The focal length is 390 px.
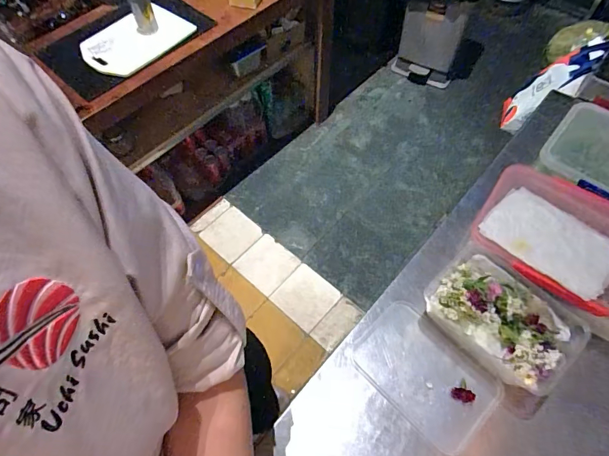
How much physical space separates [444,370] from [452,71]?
173.3cm

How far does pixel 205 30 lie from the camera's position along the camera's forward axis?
1.12 m

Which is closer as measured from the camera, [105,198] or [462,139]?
[105,198]

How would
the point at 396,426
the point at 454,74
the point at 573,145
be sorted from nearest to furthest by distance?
the point at 396,426
the point at 573,145
the point at 454,74

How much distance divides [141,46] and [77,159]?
1114mm

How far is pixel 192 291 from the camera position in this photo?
26.3cm

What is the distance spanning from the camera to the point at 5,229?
157 mm

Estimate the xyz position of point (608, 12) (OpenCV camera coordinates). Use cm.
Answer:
(102.5, -72.8, 137.9)

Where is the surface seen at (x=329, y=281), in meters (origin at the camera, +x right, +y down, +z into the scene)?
(0.088, 0.191, 1.414)

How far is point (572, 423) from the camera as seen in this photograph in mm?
500

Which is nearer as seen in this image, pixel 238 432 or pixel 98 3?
pixel 238 432

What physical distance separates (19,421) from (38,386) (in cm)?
1.4

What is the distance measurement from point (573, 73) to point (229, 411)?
120.3cm

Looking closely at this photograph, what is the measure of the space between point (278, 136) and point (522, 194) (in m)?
1.25

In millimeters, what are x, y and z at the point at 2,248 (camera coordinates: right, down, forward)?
(-126, 8, 158)

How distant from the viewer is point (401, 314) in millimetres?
568

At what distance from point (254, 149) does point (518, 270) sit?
4.202ft

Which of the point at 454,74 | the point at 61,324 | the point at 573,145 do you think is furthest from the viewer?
the point at 454,74

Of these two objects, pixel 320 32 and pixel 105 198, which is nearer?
pixel 105 198

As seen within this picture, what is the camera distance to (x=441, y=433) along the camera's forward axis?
49.2cm

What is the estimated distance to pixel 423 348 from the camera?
1.793 ft

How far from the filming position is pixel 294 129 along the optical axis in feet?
5.72

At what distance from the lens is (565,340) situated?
1.636ft
